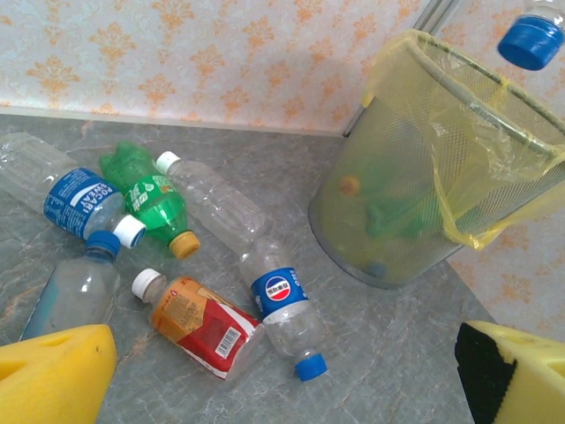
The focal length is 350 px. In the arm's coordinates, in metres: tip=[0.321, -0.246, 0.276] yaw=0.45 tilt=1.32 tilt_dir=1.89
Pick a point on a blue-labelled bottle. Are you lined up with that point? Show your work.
Blue-labelled bottle: pixel (75, 197)
Going straight down, the gripper lands: below the image
Gap right in the image ≈ -0.125 m
Gap up in the image ≈ 0.209 m
Image right, in the arm's axes = (cos(yaw), sin(yaw)) = (cos(0.45), sin(0.45)) = (0.900, 0.435)
Image up, in the arm's axes = (-sin(yaw), cos(yaw)) = (-0.435, 0.900)
Move = gap right * image right + gap up * image up = -0.125 * (0.900, 0.435) + 0.209 * (-0.435, 0.900) = (-0.203, 0.134) m
Target = tip + move = (0.321, -0.246) + (-0.203, 0.134) = (0.118, -0.112) m
Length of the move = sqrt((-0.203)^2 + 0.134^2) = 0.243 m
Lined up (within 0.02 m)? 0.243 >= 0.02, so no
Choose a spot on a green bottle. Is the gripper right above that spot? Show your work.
Green bottle: pixel (146, 199)
Going straight down, the gripper lands: below the image
Gap right in the image ≈ -0.066 m
Gap up in the image ≈ 0.241 m
Image right, in the arm's axes = (cos(yaw), sin(yaw)) = (cos(0.45), sin(0.45)) = (0.900, 0.435)
Image up, in the arm's axes = (-sin(yaw), cos(yaw)) = (-0.435, 0.900)
Move = gap right * image right + gap up * image up = -0.066 * (0.900, 0.435) + 0.241 * (-0.435, 0.900) = (-0.164, 0.188) m
Target = tip + move = (0.321, -0.246) + (-0.164, 0.188) = (0.157, -0.058) m
Length of the move = sqrt((-0.164)^2 + 0.188^2) = 0.249 m
Lined up (within 0.02 m)? 0.249 >= 0.02, so no
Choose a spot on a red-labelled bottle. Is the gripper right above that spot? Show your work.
Red-labelled bottle: pixel (201, 326)
Going straight down, the gripper lands: below the image
Gap right in the image ≈ 0.019 m
Gap up in the image ≈ 0.112 m
Image right, in the arm's axes = (cos(yaw), sin(yaw)) = (cos(0.45), sin(0.45)) = (0.900, 0.435)
Image up, in the arm's axes = (-sin(yaw), cos(yaw)) = (-0.435, 0.900)
Move = gap right * image right + gap up * image up = 0.019 * (0.900, 0.435) + 0.112 * (-0.435, 0.900) = (-0.032, 0.109) m
Target = tip + move = (0.321, -0.246) + (-0.032, 0.109) = (0.289, -0.137) m
Length of the move = sqrt((-0.032)^2 + 0.109^2) = 0.114 m
Lined up (within 0.02 m)? 0.114 >= 0.02, so no
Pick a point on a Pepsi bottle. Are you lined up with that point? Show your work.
Pepsi bottle: pixel (284, 305)
Going straight down, the gripper lands: below the image
Gap right in the image ≈ 0.102 m
Gap up in the image ≈ 0.157 m
Image right, in the arm's axes = (cos(yaw), sin(yaw)) = (cos(0.45), sin(0.45)) = (0.900, 0.435)
Image up, in the arm's axes = (-sin(yaw), cos(yaw)) = (-0.435, 0.900)
Move = gap right * image right + gap up * image up = 0.102 * (0.900, 0.435) + 0.157 * (-0.435, 0.900) = (0.024, 0.186) m
Target = tip + move = (0.321, -0.246) + (0.024, 0.186) = (0.345, -0.060) m
Length of the move = sqrt(0.024^2 + 0.186^2) = 0.188 m
Lined up (within 0.02 m)? 0.188 >= 0.02, so no
